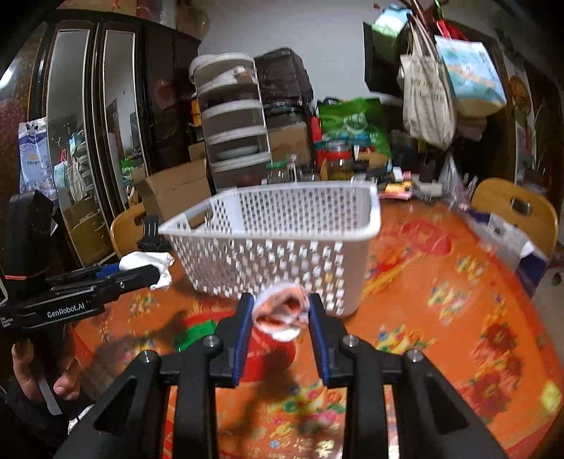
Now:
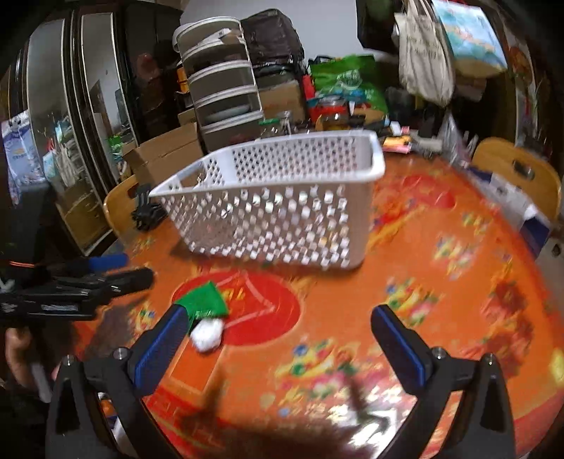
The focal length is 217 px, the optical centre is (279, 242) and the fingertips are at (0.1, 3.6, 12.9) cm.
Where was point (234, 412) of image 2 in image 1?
[228, 442]
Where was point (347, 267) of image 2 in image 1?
[341, 315]
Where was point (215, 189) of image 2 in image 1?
[222, 236]
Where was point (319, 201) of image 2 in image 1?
[318, 255]
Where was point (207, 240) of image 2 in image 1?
[210, 280]
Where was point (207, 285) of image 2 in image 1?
[208, 322]
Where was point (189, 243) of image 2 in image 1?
[192, 280]
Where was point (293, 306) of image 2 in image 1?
[288, 349]
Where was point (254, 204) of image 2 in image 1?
[258, 254]
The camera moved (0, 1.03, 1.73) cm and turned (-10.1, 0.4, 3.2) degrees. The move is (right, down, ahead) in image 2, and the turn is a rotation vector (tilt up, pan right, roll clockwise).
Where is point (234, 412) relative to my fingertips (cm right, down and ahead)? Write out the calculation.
Same point in image 1: (228, 442)
Lens distortion: too large to triangulate
Depth by eye ≈ 14.6 cm
Right of the camera ≈ -4.0 cm
Down from the camera ≈ 15.0 cm
From the fingertips = (right, down, depth) - fingertips = (-4.0, 15.0, 14.6) - (0.1, 3.6, 12.9) = (-4.1, 11.4, 1.7) cm
Is that point where the fingertips would close? no
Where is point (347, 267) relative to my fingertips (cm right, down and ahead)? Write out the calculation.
Same point in image 1: (341, 315)
Lens distortion: small
With the camera's turn undone = (341, 315) rotated by (10.1, -0.4, -3.2) degrees = (340, 271)
Shift in x = 340 - 347 = -7 px, too small to triangulate
Depth by eye ≈ 24.2 cm
Right of the camera ≈ 7.8 cm
Down from the camera ≈ 2.9 cm
From the fingertips = (right, down, depth) - fingertips = (7.8, 2.9, 24.2) - (0.1, 3.6, 12.9) = (7.7, -0.7, 11.3) cm
Is that point where the fingertips would close? no
